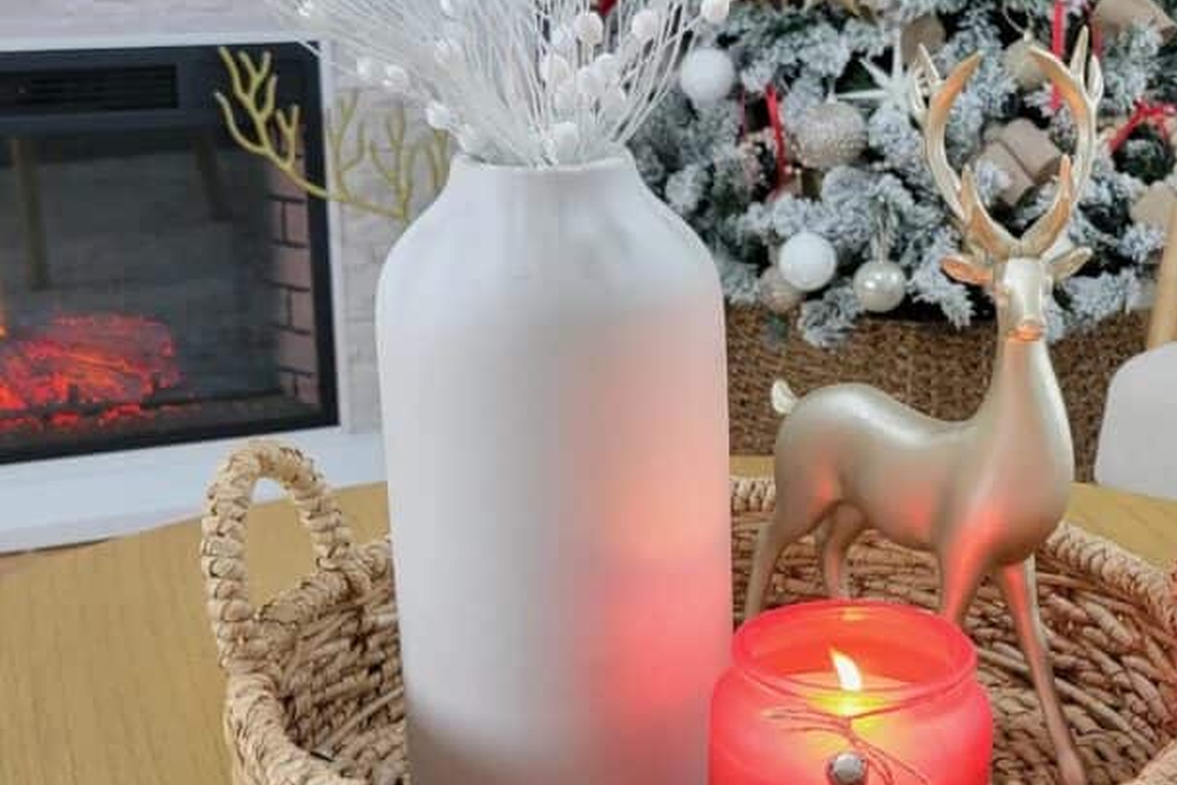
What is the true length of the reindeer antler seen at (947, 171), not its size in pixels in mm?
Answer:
Maybe 89 millimeters.
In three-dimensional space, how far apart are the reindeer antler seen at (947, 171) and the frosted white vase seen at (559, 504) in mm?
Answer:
It comes to 196 millimeters.
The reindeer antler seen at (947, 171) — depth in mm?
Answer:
About 988 millimeters.
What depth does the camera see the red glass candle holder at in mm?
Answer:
Depth: 919 millimeters.
